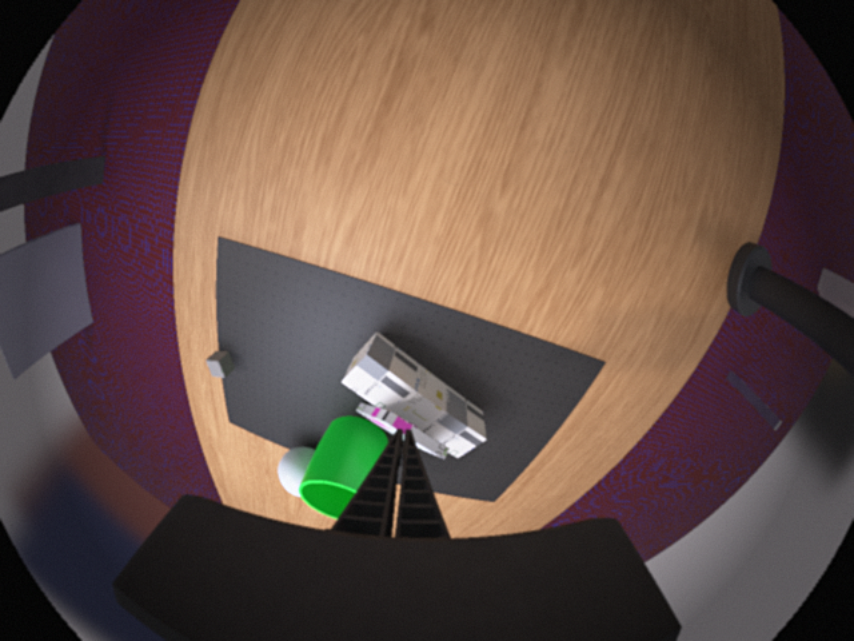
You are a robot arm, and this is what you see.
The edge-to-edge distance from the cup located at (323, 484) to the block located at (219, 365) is 5in.
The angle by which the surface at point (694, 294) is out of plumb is 90 deg.
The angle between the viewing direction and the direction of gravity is 25 deg.
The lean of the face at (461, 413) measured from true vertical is 1 deg.
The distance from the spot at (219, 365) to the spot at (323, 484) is 7in.
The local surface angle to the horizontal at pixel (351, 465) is 89 deg.
